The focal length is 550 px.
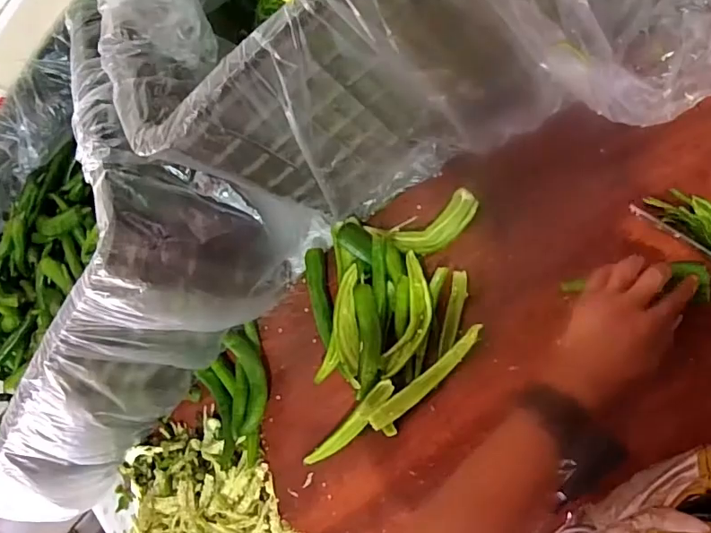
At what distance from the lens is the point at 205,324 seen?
0.505 meters

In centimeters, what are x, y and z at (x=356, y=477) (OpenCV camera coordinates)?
(-0.7, 21.3, 54.4)

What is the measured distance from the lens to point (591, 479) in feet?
1.269

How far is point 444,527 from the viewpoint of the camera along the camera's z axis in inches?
14.33

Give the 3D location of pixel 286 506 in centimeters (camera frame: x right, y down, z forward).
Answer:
(-9.1, 25.5, 57.2)

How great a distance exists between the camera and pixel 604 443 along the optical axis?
0.386 meters

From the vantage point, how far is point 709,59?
41.2 centimetres

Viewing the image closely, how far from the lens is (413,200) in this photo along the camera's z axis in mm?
561

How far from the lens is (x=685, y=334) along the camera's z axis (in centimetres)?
41.0

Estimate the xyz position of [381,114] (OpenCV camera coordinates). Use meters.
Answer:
(0.016, -0.131, 0.470)

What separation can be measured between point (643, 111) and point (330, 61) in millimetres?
276

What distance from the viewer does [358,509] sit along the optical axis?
21.18 inches

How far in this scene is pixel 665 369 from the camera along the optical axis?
0.411 m
